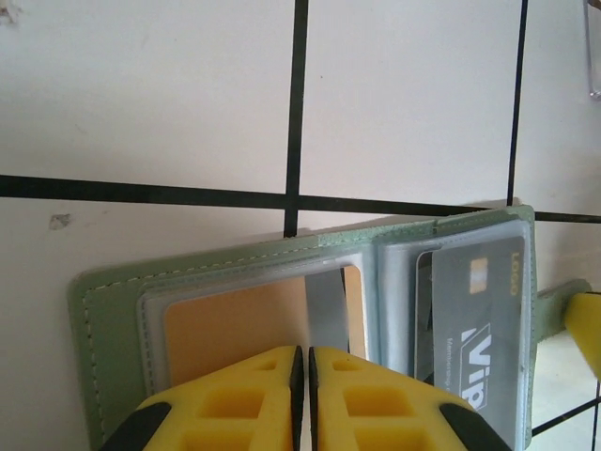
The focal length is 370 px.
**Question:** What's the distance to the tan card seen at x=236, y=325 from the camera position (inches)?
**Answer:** 3.5 inches.

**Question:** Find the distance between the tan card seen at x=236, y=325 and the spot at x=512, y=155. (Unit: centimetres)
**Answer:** 12.7 centimetres.

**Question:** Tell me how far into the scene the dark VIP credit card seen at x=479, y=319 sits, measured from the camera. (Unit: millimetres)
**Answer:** 126 millimetres.

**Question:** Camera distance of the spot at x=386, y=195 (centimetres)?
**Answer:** 11.4 centimetres.

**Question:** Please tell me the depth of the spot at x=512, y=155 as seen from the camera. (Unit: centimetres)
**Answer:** 14.7 centimetres.

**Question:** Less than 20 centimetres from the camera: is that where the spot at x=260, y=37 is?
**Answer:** Yes.

